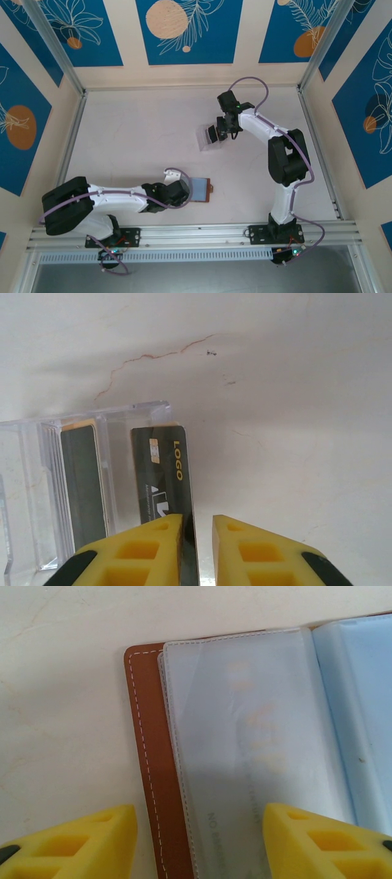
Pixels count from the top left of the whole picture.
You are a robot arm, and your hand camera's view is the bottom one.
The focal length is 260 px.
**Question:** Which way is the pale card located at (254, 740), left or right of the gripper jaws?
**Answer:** right

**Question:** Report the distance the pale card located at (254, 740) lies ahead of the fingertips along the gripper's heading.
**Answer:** 18 millimetres

